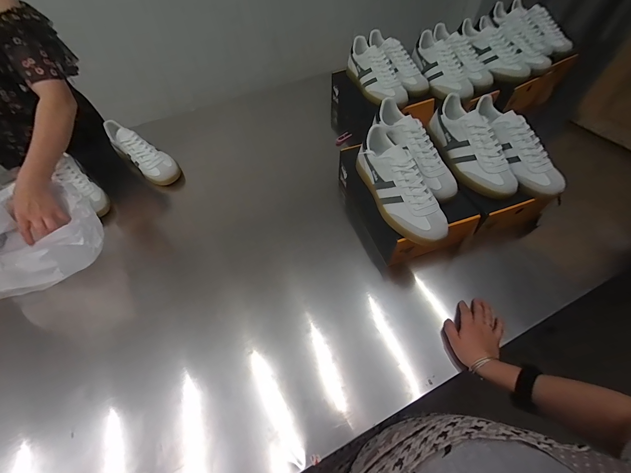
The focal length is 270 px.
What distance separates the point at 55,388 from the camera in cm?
85.4

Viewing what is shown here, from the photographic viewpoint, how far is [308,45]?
3.956 feet

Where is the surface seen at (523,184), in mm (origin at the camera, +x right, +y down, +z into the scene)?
(490, -122, 646)

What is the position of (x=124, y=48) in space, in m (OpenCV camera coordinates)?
(-0.867, -0.852, 1.244)

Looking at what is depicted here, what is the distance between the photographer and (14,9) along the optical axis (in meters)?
0.68

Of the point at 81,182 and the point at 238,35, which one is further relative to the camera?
the point at 238,35

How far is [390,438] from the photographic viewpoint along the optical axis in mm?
374

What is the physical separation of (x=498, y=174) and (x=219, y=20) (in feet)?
4.48

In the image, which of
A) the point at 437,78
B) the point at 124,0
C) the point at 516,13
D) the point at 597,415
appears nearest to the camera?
the point at 597,415

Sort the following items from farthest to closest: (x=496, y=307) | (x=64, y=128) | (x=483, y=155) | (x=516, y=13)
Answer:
(x=496, y=307), (x=516, y=13), (x=64, y=128), (x=483, y=155)

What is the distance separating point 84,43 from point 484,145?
1.62m

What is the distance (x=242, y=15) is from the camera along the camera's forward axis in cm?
123.3

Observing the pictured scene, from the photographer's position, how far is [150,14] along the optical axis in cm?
121.1

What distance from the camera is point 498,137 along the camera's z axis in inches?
25.15

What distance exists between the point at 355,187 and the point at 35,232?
825mm

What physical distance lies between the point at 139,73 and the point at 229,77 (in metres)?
0.41

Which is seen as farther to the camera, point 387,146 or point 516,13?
point 516,13

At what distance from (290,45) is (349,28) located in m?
0.30

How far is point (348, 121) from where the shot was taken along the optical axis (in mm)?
1049

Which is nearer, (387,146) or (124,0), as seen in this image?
(387,146)

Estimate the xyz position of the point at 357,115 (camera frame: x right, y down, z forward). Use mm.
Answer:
(152, -436, 987)

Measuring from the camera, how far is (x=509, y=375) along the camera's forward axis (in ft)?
1.51

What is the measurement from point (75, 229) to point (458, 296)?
70.65 inches
